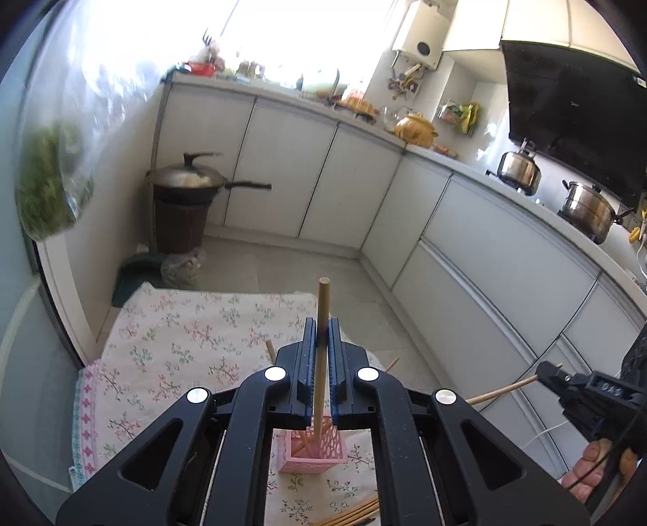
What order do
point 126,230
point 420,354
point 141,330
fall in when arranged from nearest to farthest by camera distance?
point 141,330, point 126,230, point 420,354

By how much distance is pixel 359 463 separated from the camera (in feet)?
1.041

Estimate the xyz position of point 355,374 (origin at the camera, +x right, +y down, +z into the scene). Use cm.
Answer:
(1.1, 3.8, 8.0)

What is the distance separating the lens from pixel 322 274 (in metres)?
1.306

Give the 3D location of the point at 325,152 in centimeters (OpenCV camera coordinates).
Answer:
(0.9, -53.6, 111.0)

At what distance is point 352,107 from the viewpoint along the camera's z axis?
1.170m

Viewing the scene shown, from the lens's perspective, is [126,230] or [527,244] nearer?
[527,244]

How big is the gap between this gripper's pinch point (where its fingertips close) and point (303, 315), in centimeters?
47.0

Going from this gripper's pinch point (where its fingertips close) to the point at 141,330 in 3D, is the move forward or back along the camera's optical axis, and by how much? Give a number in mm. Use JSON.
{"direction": "forward", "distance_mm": 243}

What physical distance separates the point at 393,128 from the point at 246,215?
1.081 metres

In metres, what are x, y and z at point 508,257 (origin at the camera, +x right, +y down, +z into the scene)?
(0.612, -0.023, 0.661)

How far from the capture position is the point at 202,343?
1.371 ft

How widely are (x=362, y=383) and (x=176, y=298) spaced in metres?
0.531

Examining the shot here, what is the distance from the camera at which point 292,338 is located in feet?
1.701

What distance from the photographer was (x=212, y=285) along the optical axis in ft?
3.106

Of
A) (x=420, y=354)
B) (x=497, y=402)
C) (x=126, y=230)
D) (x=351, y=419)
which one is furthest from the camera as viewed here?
(x=420, y=354)

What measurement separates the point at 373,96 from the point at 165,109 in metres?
1.358

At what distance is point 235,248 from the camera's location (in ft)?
4.007

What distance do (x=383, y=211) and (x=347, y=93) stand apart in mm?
908

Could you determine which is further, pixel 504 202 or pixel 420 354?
pixel 420 354

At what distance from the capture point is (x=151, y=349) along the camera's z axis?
35.6 cm

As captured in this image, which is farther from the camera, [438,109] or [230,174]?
[438,109]

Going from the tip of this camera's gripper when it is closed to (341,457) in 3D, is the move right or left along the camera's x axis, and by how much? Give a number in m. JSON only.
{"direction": "right", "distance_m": 0.022}

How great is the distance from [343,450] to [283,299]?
1.329 ft

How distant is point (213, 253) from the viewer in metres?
1.124

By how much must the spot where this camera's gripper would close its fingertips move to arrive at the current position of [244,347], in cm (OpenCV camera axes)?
(-15.4, 12.8, 32.1)

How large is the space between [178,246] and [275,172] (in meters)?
0.553
